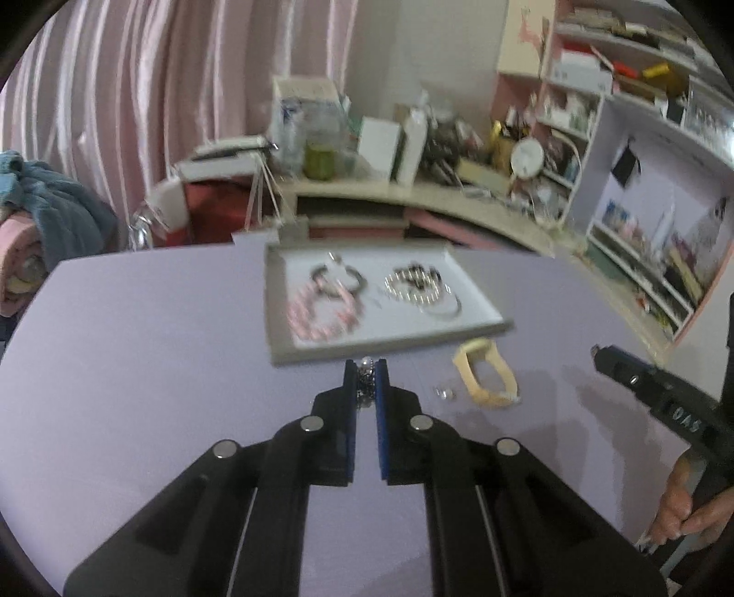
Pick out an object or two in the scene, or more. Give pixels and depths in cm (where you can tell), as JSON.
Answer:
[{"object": "yellow band", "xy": [486, 377]}, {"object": "grey jewelry tray", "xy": [390, 342], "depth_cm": 28.1}, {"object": "purple table", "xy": [138, 368], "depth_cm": 21.6}, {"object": "pink bead bracelet", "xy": [321, 317]}, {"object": "cluttered beige desk", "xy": [413, 193], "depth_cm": 78.0}, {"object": "pearl bracelet", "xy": [411, 287]}]

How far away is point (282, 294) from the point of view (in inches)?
13.26

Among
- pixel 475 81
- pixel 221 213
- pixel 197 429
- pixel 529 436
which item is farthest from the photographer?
pixel 475 81

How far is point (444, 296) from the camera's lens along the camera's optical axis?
1.274 feet

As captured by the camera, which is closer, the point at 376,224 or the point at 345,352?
the point at 345,352

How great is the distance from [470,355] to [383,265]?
0.644 ft

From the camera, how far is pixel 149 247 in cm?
62.4

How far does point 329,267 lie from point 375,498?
30.0 centimetres

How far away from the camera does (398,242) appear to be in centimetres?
44.0

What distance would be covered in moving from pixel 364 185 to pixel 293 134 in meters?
0.248

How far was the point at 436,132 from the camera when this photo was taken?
2.974 feet

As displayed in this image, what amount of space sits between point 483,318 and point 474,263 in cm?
15.0

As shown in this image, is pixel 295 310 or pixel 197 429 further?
pixel 295 310

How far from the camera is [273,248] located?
37.7 cm

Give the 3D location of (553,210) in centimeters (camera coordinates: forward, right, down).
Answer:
(84.8, 70.2, -33.6)

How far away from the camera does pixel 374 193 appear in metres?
0.722

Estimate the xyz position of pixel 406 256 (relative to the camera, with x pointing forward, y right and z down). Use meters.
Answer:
(0.448, 0.065, -0.071)

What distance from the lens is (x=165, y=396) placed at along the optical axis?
204 mm
